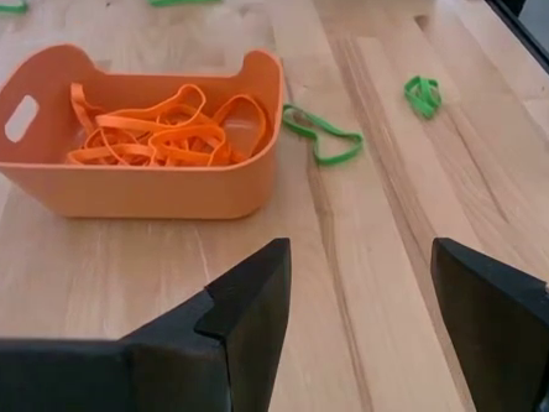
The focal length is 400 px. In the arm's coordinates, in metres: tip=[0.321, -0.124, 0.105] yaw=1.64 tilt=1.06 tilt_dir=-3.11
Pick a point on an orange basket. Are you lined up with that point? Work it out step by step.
Orange basket: pixel (82, 191)
Where the gripper would land if lowered vertically: (331, 381)
Gap right in the image ≈ -0.133 m
Gap up in the image ≈ 0.078 m
Image right, in the arm's axes = (cos(yaw), sin(yaw)) = (cos(1.64), sin(1.64)) = (-0.069, 0.998)
Image up, in the arm's axes = (-sin(yaw), cos(yaw)) = (-0.998, -0.069)
Move = gap right × image right + gap up × image up = -0.133 × (-0.069, 0.998) + 0.078 × (-0.998, -0.069) = (-0.069, -0.138) m
New position = tip + move = (0.321, -0.124) + (-0.069, -0.138) = (0.252, -0.262) m
Distance to move = √((-0.069)² + (-0.138)²) = 0.154 m
Lined up (within 0.02 m)? 0.154 ≥ 0.02, so no
